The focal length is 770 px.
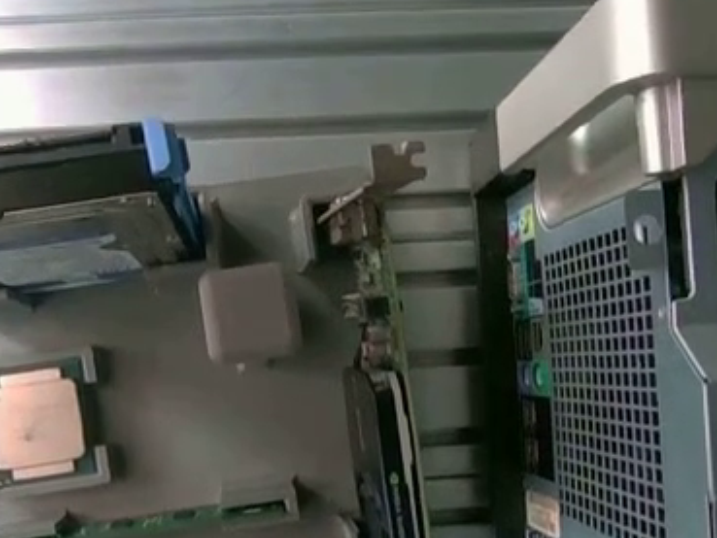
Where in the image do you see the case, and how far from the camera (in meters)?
(614, 383), 0.279 meters

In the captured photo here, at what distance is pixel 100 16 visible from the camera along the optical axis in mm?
389

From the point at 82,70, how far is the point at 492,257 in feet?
0.73

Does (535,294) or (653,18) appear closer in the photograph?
(653,18)

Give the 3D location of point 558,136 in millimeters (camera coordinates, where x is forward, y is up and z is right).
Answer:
(295, 48, 73)

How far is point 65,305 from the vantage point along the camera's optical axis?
1.175 ft

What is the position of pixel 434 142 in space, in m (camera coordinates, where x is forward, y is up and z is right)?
(0.404, 0.063, 0.038)

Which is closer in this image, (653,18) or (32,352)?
(653,18)

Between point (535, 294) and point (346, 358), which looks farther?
point (346, 358)

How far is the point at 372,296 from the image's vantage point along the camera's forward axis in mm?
321

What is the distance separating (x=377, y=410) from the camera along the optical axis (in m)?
0.30

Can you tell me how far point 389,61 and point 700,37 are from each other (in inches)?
7.56

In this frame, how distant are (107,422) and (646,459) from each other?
0.772ft

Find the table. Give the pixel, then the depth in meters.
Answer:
[245, 53], 0.397 meters

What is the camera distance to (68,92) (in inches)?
15.04

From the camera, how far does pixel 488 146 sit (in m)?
0.36

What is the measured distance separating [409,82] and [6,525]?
29.3cm

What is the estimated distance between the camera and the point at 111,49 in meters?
0.39

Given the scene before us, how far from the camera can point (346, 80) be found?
0.40 meters
